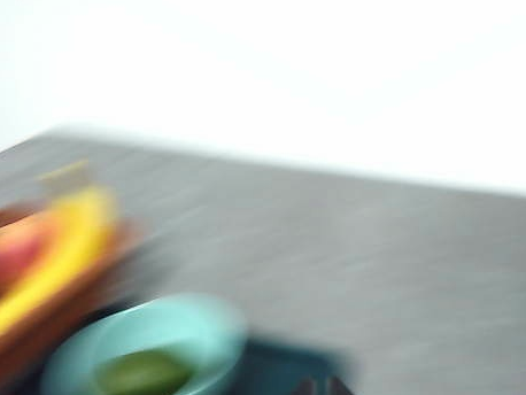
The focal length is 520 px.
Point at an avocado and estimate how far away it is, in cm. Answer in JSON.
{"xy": [145, 374], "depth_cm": 38.5}
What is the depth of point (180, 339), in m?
0.449
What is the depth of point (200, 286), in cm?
55.8
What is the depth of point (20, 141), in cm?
95.0
